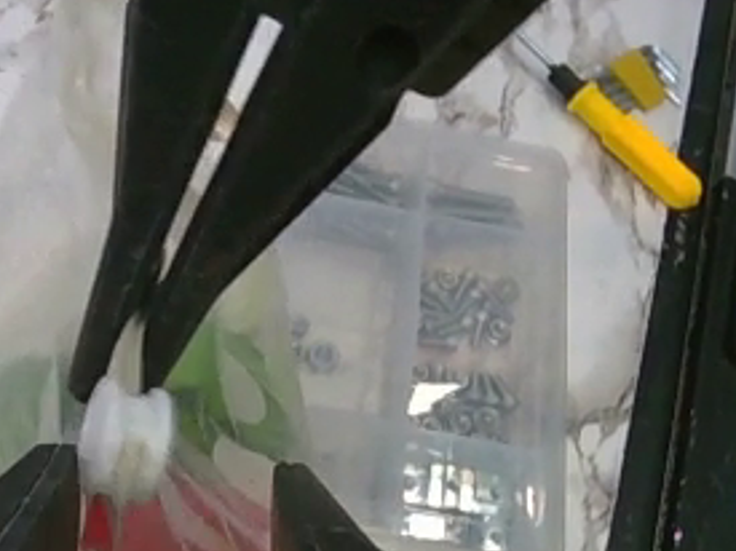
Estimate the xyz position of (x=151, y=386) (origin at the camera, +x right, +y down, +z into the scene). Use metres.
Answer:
(-0.036, 0.018, 0.170)

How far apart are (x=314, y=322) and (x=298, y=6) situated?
1.155ft

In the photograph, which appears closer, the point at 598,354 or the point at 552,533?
the point at 552,533

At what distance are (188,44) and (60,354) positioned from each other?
0.083m

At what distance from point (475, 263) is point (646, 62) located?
0.173m

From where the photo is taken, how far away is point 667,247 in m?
0.565

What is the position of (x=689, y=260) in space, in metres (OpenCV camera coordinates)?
(0.161, -0.006, 0.565)

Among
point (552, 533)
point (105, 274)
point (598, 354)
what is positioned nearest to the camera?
point (105, 274)

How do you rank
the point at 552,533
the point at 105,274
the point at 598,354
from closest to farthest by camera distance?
the point at 105,274 < the point at 552,533 < the point at 598,354

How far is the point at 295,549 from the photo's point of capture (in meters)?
0.110

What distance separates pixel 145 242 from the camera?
15.4 cm

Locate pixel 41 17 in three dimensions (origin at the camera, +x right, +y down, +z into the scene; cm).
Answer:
(-16.8, -13.2, 52.8)

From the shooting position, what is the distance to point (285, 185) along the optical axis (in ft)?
0.484

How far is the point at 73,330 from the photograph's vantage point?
0.653ft

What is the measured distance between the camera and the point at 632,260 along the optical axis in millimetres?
555

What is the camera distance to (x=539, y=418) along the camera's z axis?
49.2cm

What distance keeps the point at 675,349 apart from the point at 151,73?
0.440 m

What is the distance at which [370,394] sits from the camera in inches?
18.68

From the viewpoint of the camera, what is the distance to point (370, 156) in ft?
1.701

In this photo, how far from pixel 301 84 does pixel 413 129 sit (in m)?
0.399

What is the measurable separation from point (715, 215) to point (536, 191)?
10.2 centimetres
